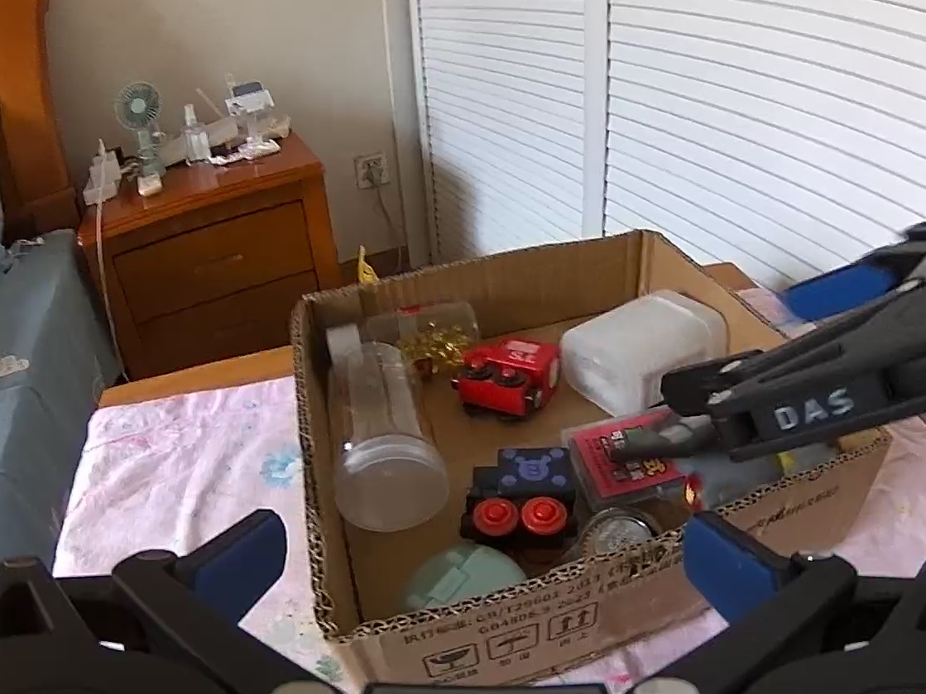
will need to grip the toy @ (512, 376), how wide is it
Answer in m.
0.060 metres.
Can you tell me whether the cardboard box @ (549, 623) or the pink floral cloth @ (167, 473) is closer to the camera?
The cardboard box.
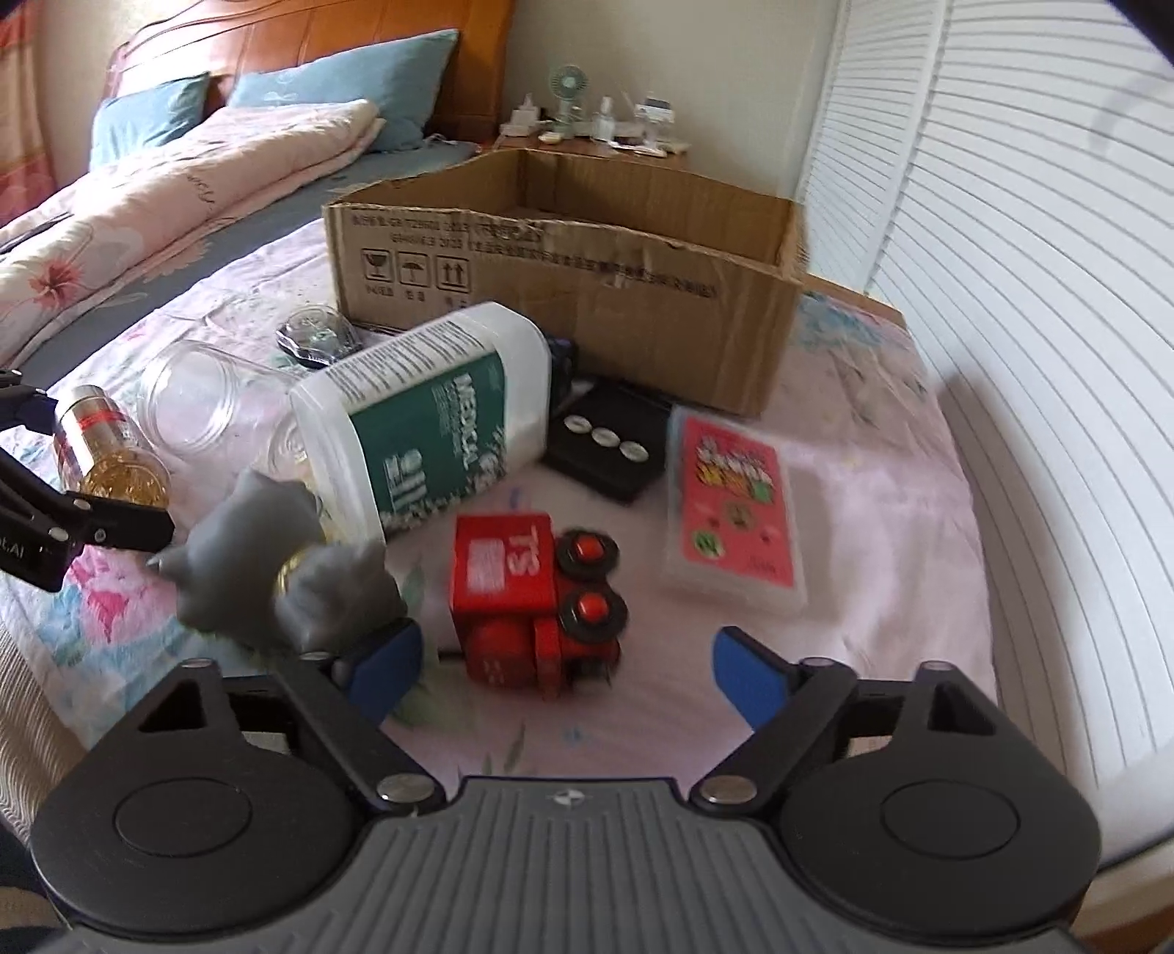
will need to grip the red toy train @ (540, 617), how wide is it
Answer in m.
0.049 metres.
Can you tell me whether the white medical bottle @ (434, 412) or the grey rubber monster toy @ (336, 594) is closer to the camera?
The grey rubber monster toy.
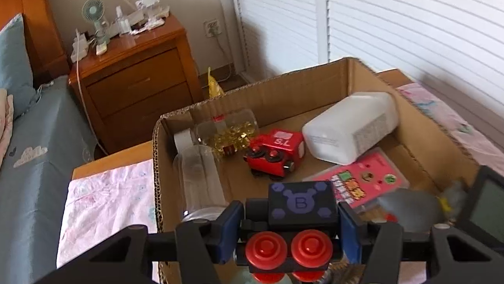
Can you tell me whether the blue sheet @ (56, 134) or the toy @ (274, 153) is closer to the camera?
The toy.
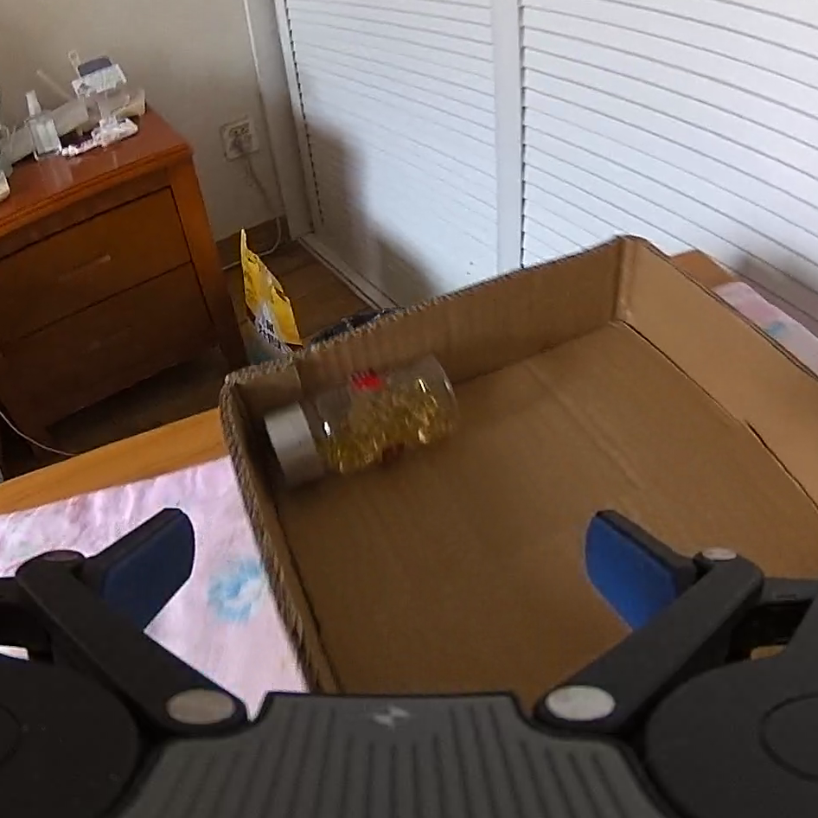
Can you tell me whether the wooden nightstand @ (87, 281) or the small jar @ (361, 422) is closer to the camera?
The small jar.
